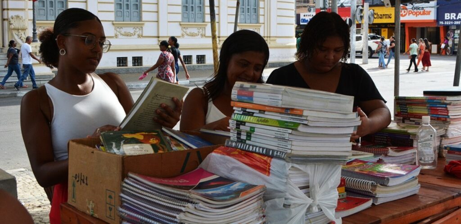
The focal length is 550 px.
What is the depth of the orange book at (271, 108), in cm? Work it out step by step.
Endpoints: (230, 103), (303, 113)
Actual span ≈ 25.2 cm
Span in pixels = √((303 − 230)² + (113 − 103)²) = 74 px
Distance = focal length × actual span / span in pixels = 550 × 25.2 / 74 = 187.3 cm
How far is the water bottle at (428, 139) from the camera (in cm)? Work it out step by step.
Endpoints: (426, 115), (426, 169)
Actual span ≈ 31.9 cm
Span in pixels = 169 − 115 = 54 px
Distance = focal length × actual span / span in pixels = 550 × 31.9 / 54 = 324.9 cm
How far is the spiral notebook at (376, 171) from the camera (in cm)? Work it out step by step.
Endpoints: (341, 168), (417, 175)
Actual span ≈ 34.2 cm
Span in pixels = √((417 − 341)² + (175 − 168)²) = 76 px
Distance = focal length × actual span / span in pixels = 550 × 34.2 / 76 = 247.5 cm
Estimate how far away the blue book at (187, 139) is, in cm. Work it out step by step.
Endpoints: (161, 129), (211, 145)
Actual span ≈ 21.4 cm
Span in pixels = √((211 − 161)² + (145 − 129)²) = 52 px
Distance = focal length × actual span / span in pixels = 550 × 21.4 / 52 = 226.3 cm
